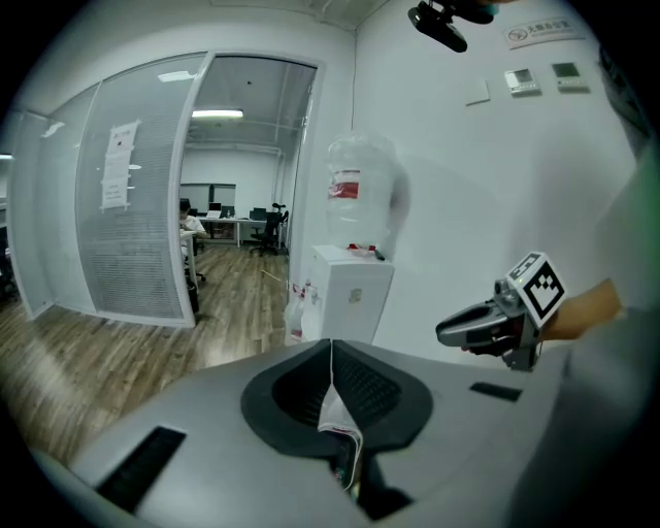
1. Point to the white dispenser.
[350, 299]
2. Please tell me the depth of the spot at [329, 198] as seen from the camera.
57.7 cm.
